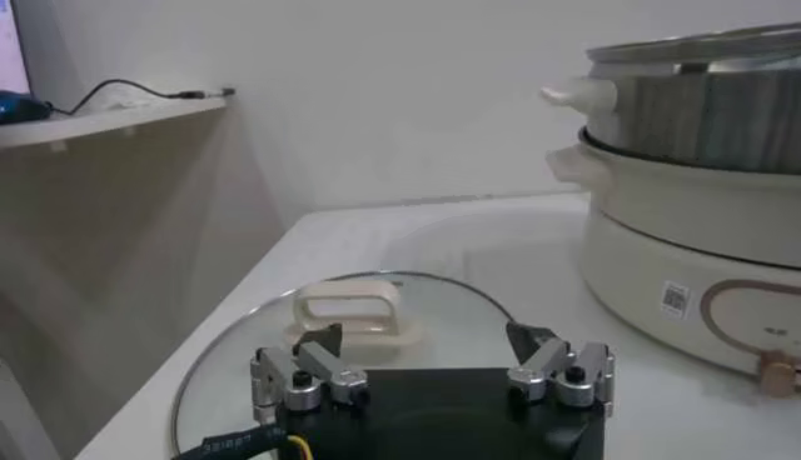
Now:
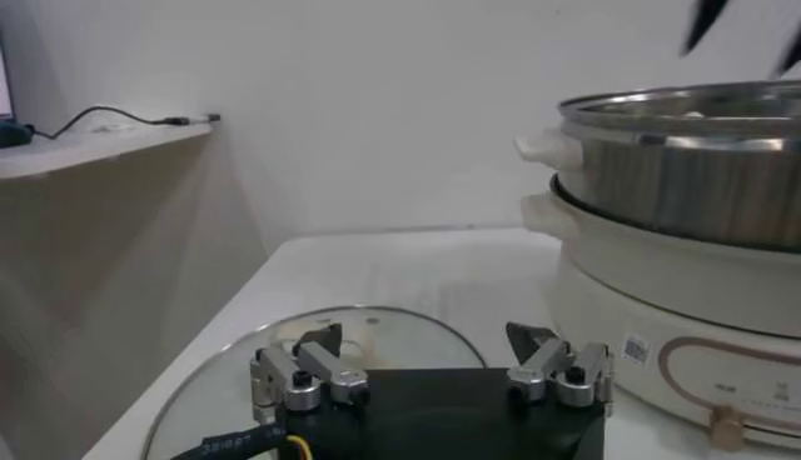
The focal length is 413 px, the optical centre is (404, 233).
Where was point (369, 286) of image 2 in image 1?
[390, 254]
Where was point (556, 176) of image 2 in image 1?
[585, 129]
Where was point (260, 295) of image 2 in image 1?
[281, 265]
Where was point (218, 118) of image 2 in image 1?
[233, 92]
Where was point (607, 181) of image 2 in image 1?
[643, 120]
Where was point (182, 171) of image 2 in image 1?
[198, 148]
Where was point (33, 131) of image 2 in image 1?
[51, 108]
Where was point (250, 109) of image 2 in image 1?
[264, 81]
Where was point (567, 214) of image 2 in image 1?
[598, 161]
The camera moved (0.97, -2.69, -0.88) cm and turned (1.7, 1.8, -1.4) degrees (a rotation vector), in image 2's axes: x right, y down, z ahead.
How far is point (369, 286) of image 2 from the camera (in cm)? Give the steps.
In image 1: (390, 254)
Lens distortion: small
Corrected for the turn = (390, 254) rotated by (-1.7, -1.8, 1.4) degrees = (376, 266)
Parallax in y = 266 − 286 = -20 px
Pixels from centre = 266 − 233 = 33 px
Depth = (focal length × move down − pixels from centre × move ahead) / parallax = (413 × (-2.69) − 33 × (-0.88)) / (-20) = (-1110.97 − (-29.04)) / (-20) = -1081.93 / (-20) = 54.1 cm
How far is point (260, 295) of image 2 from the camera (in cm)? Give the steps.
In image 1: (281, 265)
Lens distortion: small
Corrected for the turn = (281, 265) rotated by (-1.7, -1.8, 1.4) degrees = (265, 275)
Parallax in y = 275 − 295 = -20 px
Pixels from centre = 275 − 233 = 42 px
Depth = (focal length × move down − pixels from centre × move ahead) / parallax = (413 × (-2.69) − 42 × (-0.88)) / (-20) = (-1110.97 − (-36.96)) / (-20) = -1074.01 / (-20) = 53.7 cm
